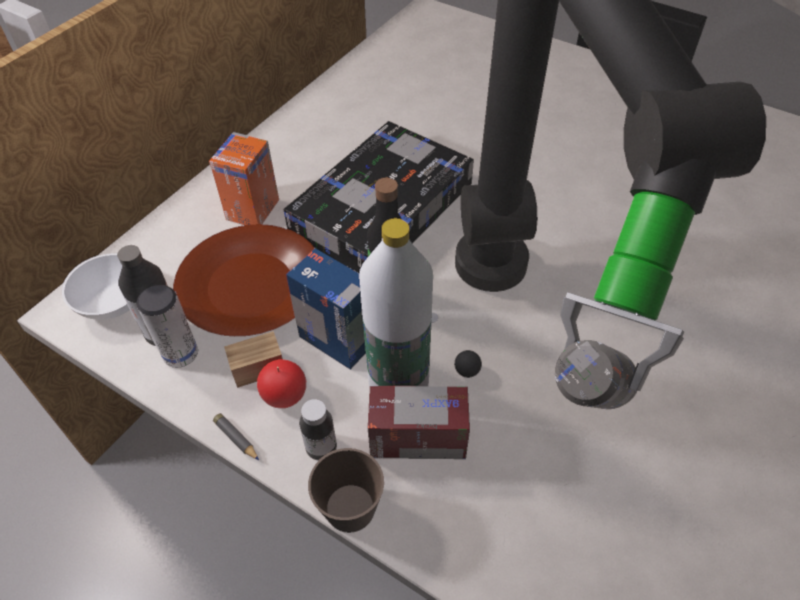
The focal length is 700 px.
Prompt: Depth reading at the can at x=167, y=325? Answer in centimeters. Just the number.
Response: 95.6

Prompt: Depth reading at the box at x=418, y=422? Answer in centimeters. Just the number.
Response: 88.2

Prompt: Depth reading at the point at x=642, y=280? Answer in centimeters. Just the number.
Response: 65.1

